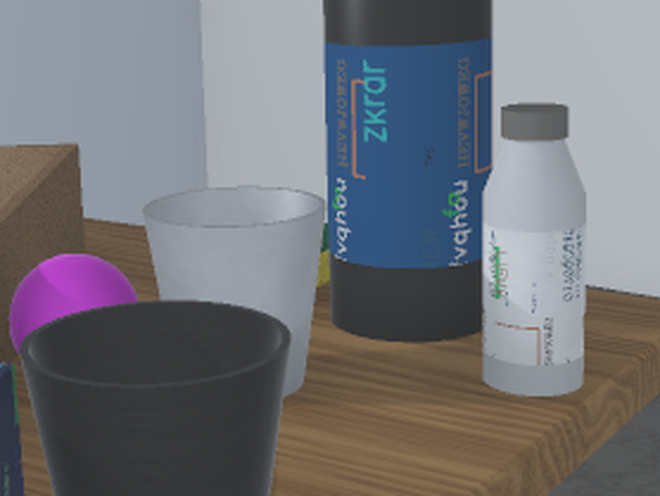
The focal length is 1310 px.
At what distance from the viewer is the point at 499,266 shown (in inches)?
24.26

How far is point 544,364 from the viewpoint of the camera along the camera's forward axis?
0.620 metres

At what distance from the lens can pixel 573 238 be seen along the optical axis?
610 millimetres

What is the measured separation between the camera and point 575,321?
0.622 metres

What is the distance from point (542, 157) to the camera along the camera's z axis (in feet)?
1.979

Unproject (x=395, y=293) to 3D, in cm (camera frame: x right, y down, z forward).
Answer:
(3.3, 2.3, 69.3)

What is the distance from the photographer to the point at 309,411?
1.989ft

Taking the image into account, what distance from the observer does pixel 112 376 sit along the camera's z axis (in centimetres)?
47.5

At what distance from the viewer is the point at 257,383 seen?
0.413m

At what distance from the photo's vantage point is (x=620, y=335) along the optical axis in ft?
2.320
